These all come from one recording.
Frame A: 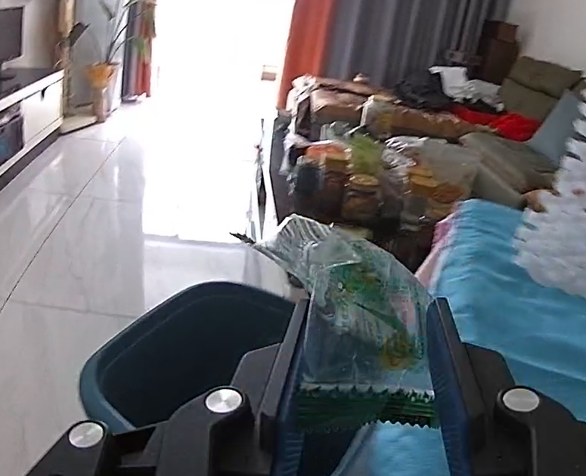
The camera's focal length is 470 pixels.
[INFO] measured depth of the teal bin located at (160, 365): 0.4 metres
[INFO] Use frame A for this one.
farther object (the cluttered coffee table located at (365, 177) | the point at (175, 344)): the cluttered coffee table located at (365, 177)
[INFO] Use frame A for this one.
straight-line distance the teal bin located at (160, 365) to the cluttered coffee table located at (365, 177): 0.9 metres
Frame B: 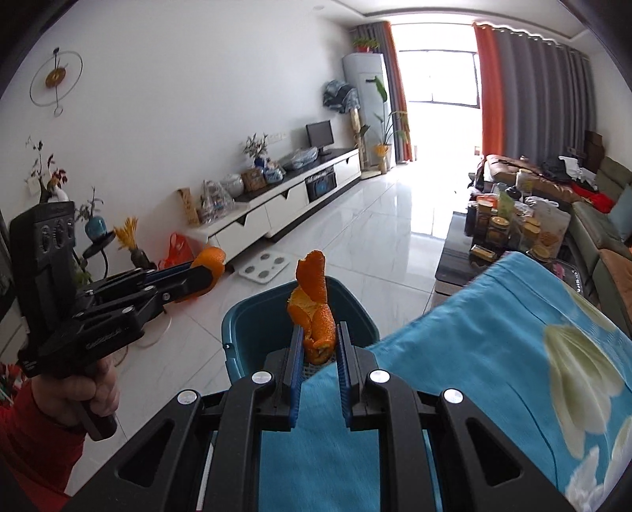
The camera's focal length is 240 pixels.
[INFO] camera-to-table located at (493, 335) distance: 0.2 metres
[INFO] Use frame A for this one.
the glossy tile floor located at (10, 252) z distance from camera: 1.6 metres
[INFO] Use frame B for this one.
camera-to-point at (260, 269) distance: 1.7 metres
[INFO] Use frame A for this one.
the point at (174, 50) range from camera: 3.7 metres
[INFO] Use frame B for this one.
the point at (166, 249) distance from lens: 1.5 metres
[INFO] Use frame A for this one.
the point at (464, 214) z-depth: 0.5 metres
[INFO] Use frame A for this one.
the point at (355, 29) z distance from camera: 3.5 metres
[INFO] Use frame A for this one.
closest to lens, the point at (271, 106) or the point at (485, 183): the point at (485, 183)
